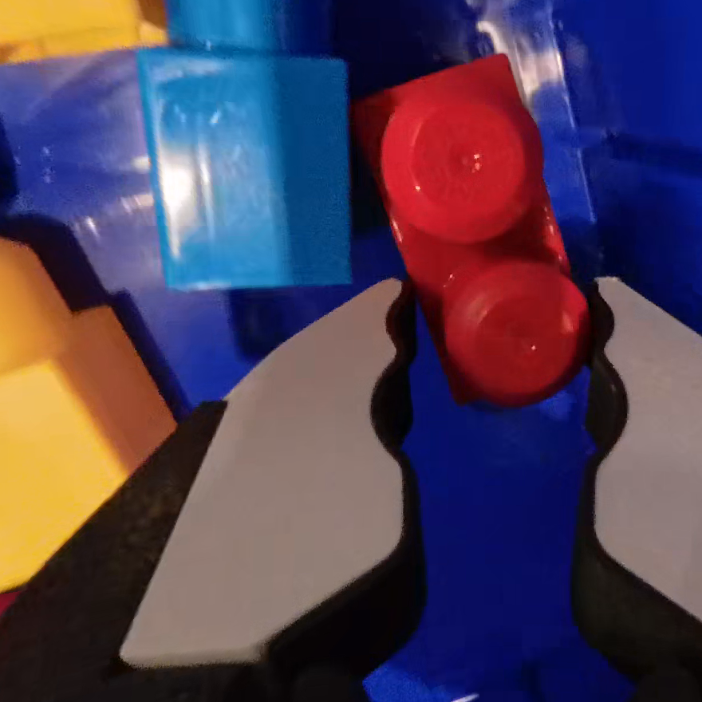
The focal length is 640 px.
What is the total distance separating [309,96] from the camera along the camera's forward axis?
0.355 ft

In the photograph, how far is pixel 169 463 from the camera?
9.0 cm

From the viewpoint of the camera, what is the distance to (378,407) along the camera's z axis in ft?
0.312

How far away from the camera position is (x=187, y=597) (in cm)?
7.3

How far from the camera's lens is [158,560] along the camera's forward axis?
0.254ft

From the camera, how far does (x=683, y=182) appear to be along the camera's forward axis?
0.099 m

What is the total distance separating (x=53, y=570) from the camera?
0.259ft

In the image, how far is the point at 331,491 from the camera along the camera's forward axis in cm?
8.1
